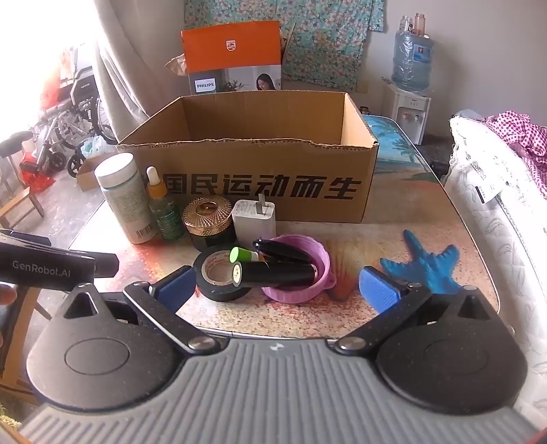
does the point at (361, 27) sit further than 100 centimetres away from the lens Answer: Yes
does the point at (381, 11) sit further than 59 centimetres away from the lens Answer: Yes
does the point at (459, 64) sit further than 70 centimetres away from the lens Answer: Yes
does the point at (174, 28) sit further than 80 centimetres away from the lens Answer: Yes
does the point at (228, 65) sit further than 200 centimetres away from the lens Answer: No
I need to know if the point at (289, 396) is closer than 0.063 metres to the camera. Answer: Yes
